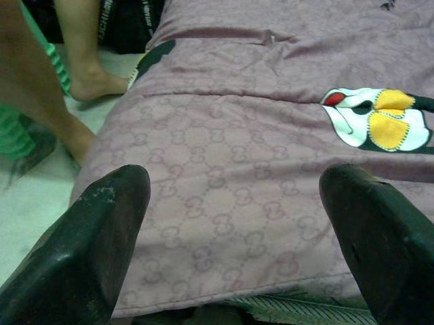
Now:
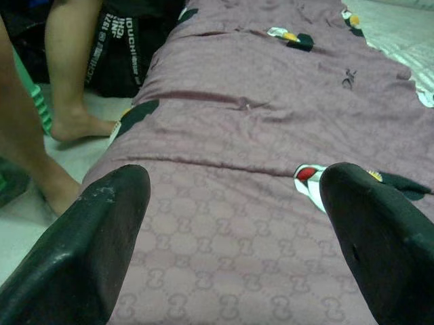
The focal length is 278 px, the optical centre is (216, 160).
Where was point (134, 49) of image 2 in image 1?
out of view
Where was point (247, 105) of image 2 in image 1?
[271, 37]
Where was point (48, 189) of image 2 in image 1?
[74, 147]
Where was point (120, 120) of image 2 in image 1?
[137, 67]
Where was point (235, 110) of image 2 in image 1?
[258, 45]
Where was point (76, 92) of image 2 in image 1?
[90, 48]
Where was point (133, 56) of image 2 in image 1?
[145, 6]
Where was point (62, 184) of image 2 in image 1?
[87, 142]
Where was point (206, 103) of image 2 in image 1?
[226, 39]
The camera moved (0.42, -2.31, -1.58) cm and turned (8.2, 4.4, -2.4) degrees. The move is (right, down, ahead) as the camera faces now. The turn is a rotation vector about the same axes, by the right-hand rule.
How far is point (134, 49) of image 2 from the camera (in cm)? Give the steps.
Match in image 1: out of view, so can't triangulate
Depth ≈ 100.4 cm
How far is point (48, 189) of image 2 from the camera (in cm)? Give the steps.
Match in image 1: (74, 147)
Lens distortion: small
Without the rotation = (74, 147) rotated by (-8.2, -4.4, 2.4) degrees = (45, 181)
Shift in y = 181 − 189 = -8 px, too small to triangulate
Depth ≈ 71.3 cm
